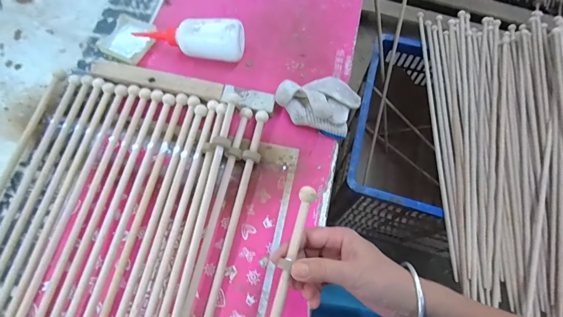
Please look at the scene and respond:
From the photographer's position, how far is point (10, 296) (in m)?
0.386

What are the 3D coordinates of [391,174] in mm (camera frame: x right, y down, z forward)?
(389, 58, 1140)

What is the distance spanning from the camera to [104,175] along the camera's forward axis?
0.448 metres

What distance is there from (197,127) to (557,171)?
74.0cm

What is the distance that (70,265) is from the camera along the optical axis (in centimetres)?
40.5

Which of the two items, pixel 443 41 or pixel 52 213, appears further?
pixel 443 41

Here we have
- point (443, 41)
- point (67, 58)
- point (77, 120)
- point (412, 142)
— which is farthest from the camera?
point (412, 142)

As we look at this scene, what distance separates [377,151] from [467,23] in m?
0.467

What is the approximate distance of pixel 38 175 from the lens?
44.8cm

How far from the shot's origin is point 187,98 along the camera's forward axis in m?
0.490

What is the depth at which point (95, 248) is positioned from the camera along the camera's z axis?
411 mm

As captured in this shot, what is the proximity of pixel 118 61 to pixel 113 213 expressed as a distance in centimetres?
25.8

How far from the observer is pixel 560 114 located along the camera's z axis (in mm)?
720

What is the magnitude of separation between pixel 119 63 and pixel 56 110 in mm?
116

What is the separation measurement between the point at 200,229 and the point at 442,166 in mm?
564

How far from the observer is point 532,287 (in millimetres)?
612

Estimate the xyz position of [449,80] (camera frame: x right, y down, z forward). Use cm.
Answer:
(41.9, -19.6, 80.3)

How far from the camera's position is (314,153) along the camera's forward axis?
18.47 inches

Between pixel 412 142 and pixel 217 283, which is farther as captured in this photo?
pixel 412 142

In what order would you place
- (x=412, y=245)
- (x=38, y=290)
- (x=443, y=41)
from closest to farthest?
(x=38, y=290)
(x=443, y=41)
(x=412, y=245)

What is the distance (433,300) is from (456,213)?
0.421 metres

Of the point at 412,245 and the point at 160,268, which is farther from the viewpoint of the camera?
the point at 412,245

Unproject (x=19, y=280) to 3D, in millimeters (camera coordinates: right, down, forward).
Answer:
(-321, 150, 394)
